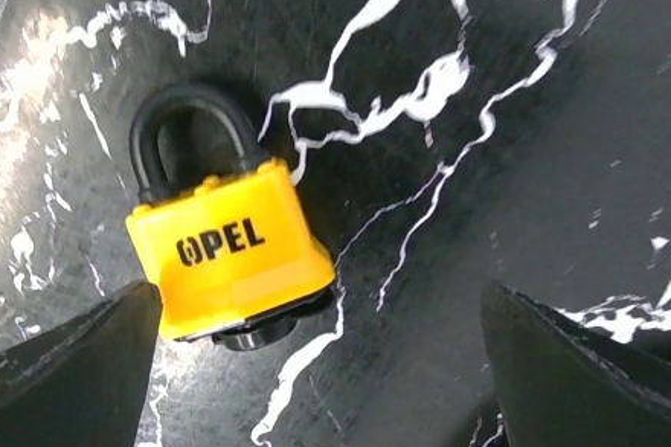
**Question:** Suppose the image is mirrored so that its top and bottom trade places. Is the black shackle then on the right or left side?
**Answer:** Left

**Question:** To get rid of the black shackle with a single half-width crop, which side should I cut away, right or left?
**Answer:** Left

